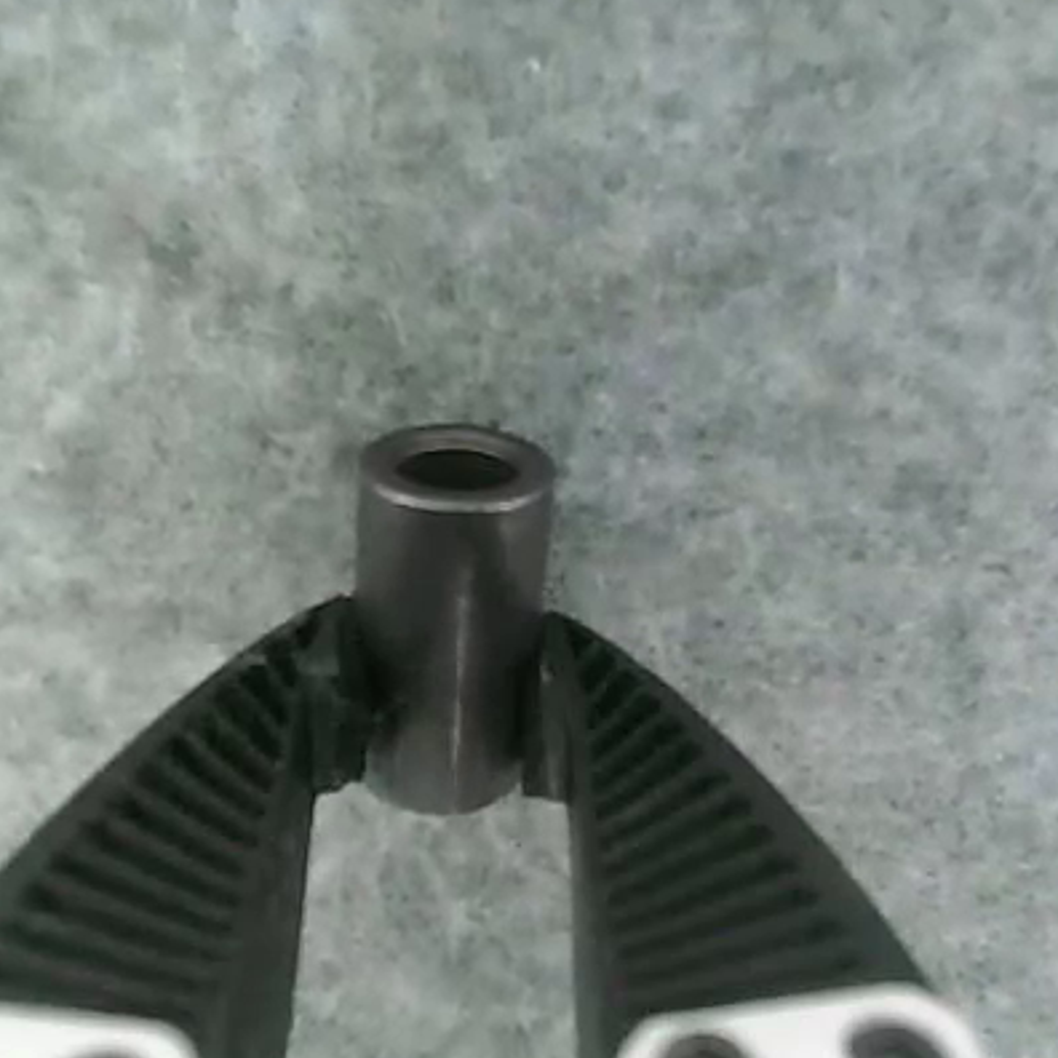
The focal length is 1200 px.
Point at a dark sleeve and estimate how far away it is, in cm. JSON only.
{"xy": [452, 533], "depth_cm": 11.1}
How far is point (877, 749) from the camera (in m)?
0.14
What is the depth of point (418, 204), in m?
0.13
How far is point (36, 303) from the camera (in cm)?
13.1
